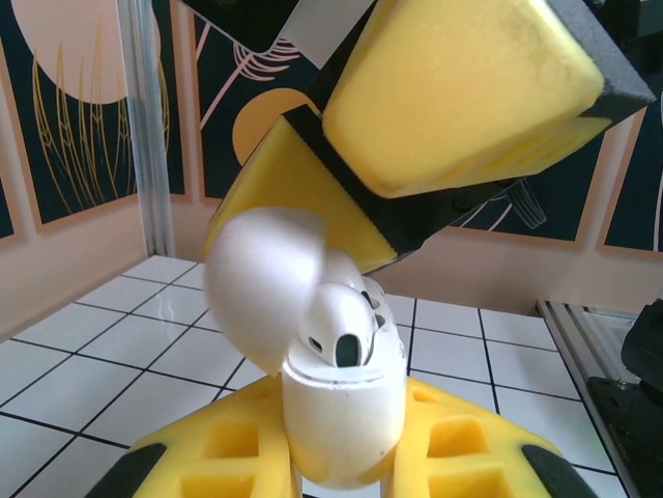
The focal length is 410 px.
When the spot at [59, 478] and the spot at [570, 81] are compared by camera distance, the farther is the spot at [59, 478].
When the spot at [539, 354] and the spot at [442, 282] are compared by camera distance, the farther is the spot at [442, 282].
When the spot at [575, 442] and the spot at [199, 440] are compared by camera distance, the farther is the spot at [575, 442].
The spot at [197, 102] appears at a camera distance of 73 cm.
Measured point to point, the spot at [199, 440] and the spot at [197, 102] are 76 cm apart.
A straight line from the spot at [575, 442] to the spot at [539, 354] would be 15 cm long.
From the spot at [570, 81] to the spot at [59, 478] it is 45 cm.
